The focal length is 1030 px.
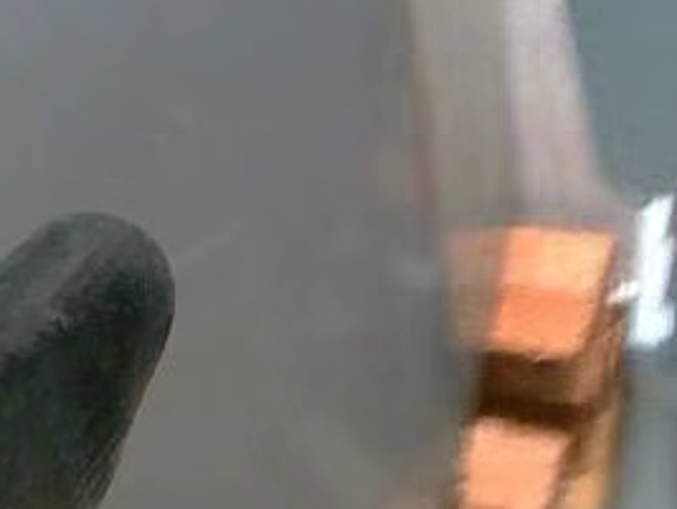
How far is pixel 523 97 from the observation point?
100.2 centimetres

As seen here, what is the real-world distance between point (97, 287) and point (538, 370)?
866mm

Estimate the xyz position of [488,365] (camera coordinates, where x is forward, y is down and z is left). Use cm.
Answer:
(93.3, 10.1, -13.8)

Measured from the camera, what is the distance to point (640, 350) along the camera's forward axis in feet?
2.548

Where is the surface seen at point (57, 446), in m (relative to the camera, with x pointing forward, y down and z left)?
(0.079, 0.015, 0.021)

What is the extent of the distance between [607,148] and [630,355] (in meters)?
0.224

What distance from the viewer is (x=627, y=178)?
643 millimetres

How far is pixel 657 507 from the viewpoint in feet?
2.829

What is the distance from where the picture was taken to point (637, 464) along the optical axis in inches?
33.38

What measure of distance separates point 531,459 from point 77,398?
0.777 metres

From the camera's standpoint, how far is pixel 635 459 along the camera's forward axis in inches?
33.36

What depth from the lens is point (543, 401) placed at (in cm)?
94.3

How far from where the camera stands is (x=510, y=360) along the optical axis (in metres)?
0.927

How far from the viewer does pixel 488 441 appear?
2.756 feet

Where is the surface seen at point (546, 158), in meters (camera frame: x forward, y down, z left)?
(1.032, -0.099, -0.212)
